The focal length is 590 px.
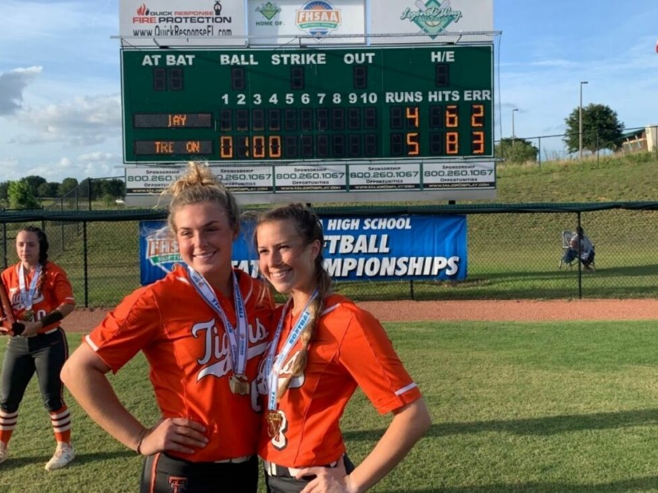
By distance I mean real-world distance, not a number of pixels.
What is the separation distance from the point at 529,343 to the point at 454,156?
6215mm

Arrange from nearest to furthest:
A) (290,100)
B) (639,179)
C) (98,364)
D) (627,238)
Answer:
(98,364)
(290,100)
(627,238)
(639,179)

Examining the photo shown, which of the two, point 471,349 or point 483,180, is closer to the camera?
point 471,349

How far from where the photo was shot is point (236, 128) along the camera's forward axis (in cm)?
1305

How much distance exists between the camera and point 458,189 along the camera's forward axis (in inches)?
525

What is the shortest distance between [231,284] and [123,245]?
2170cm

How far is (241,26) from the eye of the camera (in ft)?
44.2

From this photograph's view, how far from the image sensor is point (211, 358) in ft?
6.30

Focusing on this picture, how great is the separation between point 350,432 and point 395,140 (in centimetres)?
924

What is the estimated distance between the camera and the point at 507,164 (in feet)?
128

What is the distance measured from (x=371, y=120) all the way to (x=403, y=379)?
11.7m

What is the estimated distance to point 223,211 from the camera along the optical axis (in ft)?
6.59

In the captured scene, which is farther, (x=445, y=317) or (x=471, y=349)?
(x=445, y=317)

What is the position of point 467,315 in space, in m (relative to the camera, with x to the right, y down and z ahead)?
(2.51, 1.25, 10.61)

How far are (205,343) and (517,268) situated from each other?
1604 centimetres

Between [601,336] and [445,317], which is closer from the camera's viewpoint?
[601,336]

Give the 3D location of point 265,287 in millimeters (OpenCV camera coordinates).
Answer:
(-241, 157, 2213)

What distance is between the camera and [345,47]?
43.0 ft

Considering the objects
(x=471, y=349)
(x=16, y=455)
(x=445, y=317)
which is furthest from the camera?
(x=445, y=317)

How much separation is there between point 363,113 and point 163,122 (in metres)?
4.40

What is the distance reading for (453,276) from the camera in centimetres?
1219

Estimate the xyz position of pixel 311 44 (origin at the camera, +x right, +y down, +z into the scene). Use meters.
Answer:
(-0.38, -4.55, 13.21)

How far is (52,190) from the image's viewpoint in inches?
2888
